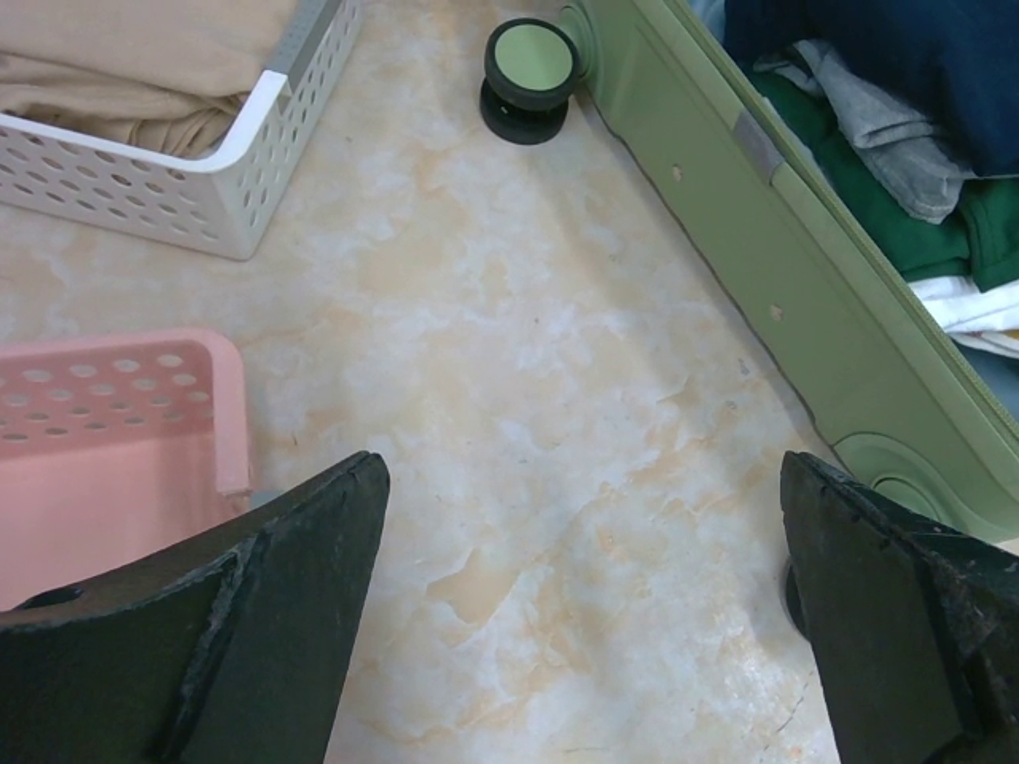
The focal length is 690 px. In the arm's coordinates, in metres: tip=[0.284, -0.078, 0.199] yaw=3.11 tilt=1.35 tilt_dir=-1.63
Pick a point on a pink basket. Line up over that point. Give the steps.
Pink basket: at (75, 462)
Spot straight below the gripper: (527, 612)
Gap right in the picture: about -0.204 m
Gap up in the picture: about 0.057 m
Picture right, in the arm's axes = (cos(yaw), sin(yaw)) = (cos(3.11), sin(3.11)) = (-1.000, 0.032)
Picture up, in the arm's axes = (-sin(yaw), cos(yaw)) = (-0.032, -1.000)
Move = gap right * picture right + gap up * picture up = -0.204 * (-1.000, 0.032) + 0.057 * (-0.032, -1.000) = (0.202, -0.064) m
Goal = tip + move = (0.284, -0.078) + (0.202, -0.064) = (0.486, -0.142) m
Distance to move = sqrt(0.202^2 + (-0.064)^2) = 0.212 m
Already lined up (within 0.02 m)? 0.212 >= 0.02, so no
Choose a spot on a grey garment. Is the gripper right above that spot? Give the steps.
Grey garment: at (900, 142)
Spot straight below the gripper: (527, 612)
Gap right in the picture: about 0.163 m
Gap up in the picture: about 0.201 m
Picture right, in the arm's axes = (cos(yaw), sin(yaw)) = (cos(3.11), sin(3.11)) = (-1.000, 0.032)
Picture up, in the arm's axes = (-sin(yaw), cos(yaw)) = (-0.032, -1.000)
Move = gap right * picture right + gap up * picture up = 0.163 * (-1.000, 0.032) + 0.201 * (-0.032, -1.000) = (-0.169, -0.196) m
Goal = tip + move = (0.284, -0.078) + (-0.169, -0.196) = (0.115, -0.274) m
Distance to move = sqrt((-0.169)^2 + (-0.196)^2) = 0.259 m
Lined up (within 0.02 m)? 0.259 >= 0.02, so no
